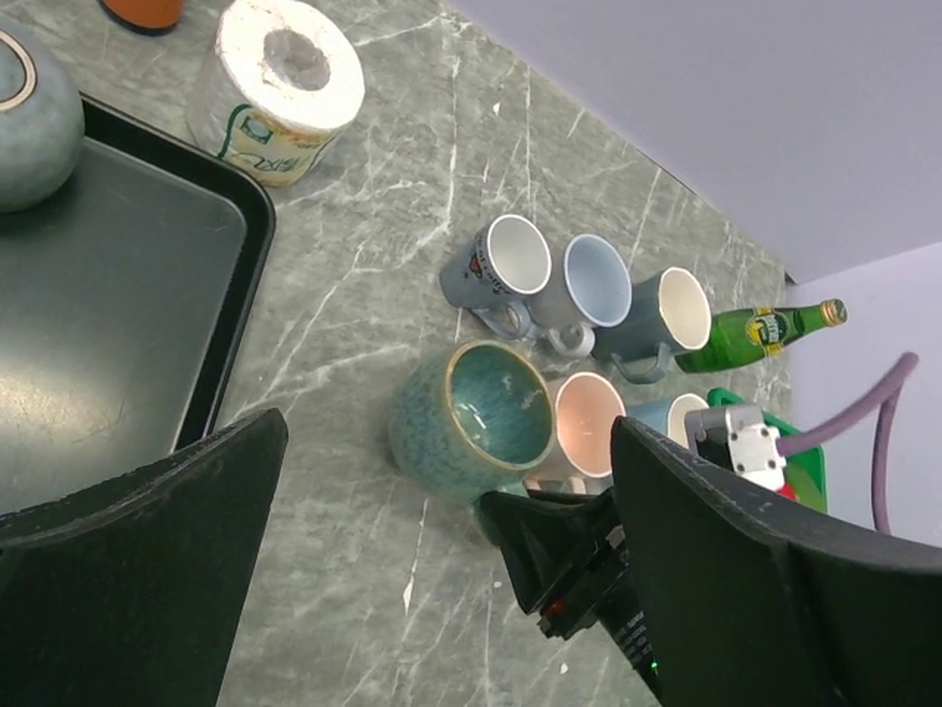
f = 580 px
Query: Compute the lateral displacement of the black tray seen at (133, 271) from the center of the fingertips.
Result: 223mm to the left
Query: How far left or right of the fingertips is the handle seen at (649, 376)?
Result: 172mm to the right
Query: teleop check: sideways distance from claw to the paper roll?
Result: 121mm to the left
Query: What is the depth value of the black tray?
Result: around 384mm
